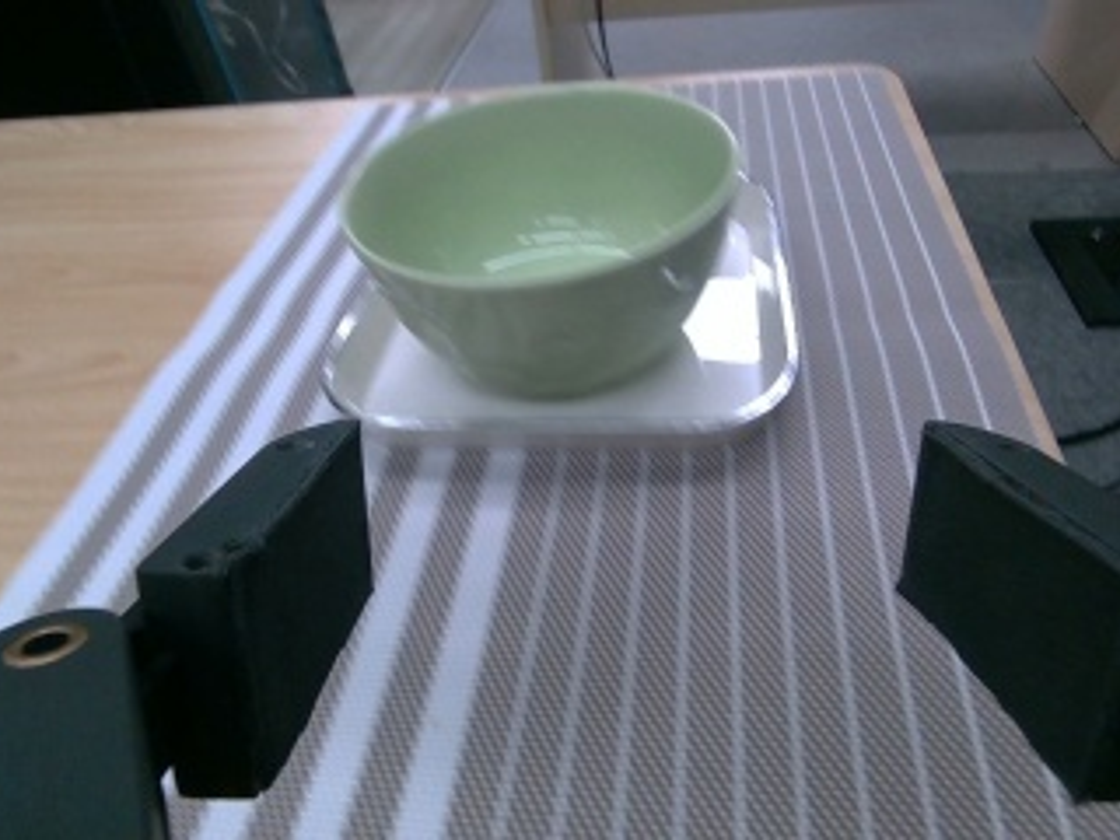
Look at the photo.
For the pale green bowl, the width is 10.9cm.
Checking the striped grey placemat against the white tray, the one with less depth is the striped grey placemat.
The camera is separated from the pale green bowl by 28.8cm.
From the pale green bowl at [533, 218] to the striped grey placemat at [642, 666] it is 17.3cm.
